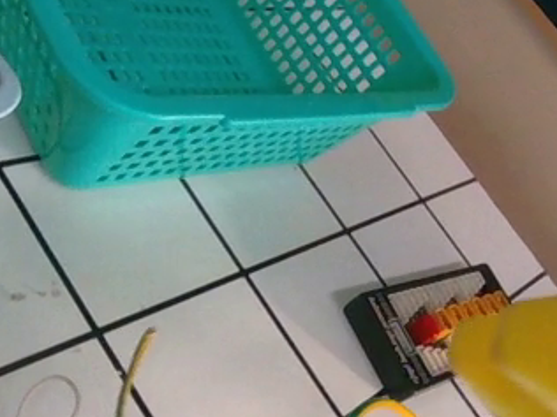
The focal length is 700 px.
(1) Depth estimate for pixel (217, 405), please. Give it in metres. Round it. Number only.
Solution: 0.34
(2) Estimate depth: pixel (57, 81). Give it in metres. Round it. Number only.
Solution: 0.31
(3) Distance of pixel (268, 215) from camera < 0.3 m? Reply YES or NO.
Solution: NO
